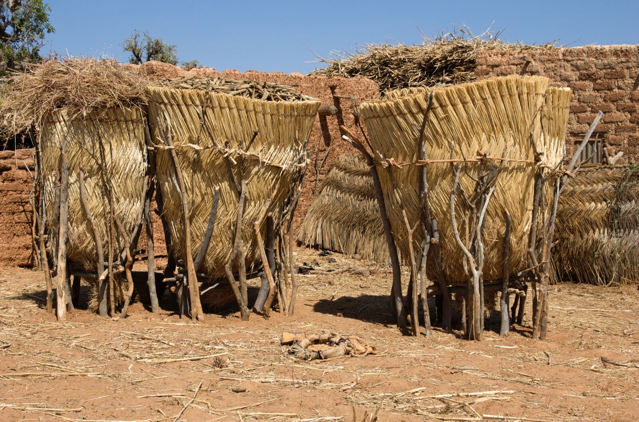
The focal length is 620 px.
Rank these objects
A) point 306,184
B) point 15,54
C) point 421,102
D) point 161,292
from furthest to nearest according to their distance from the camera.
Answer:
point 15,54
point 306,184
point 161,292
point 421,102

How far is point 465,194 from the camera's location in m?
4.59

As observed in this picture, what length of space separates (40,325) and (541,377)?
3686 millimetres

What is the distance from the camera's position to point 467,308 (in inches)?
190

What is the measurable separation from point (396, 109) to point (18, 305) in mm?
3774

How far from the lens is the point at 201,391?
136 inches

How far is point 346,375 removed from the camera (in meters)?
3.80

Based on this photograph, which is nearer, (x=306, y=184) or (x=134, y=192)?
(x=134, y=192)

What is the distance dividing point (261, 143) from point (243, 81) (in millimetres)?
662

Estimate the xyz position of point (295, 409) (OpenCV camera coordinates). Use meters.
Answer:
(-0.12, 1.02, 3.21)

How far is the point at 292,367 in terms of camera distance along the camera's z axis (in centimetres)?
396

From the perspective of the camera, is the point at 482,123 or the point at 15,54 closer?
the point at 482,123

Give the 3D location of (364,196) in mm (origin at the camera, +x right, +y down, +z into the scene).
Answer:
(647, -207, 8984)

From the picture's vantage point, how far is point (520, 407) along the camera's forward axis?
3283mm

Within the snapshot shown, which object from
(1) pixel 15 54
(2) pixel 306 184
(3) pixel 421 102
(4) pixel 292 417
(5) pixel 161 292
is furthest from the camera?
(1) pixel 15 54

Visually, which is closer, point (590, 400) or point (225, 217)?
point (590, 400)

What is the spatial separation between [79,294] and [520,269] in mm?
3917

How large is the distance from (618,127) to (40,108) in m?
7.12

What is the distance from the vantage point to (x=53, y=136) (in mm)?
5125

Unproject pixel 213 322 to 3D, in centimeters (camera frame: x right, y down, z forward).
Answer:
(-88, 93, 519)

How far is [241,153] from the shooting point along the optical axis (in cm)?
498

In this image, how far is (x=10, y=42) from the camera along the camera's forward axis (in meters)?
17.9

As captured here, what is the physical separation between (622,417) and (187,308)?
11.4 feet
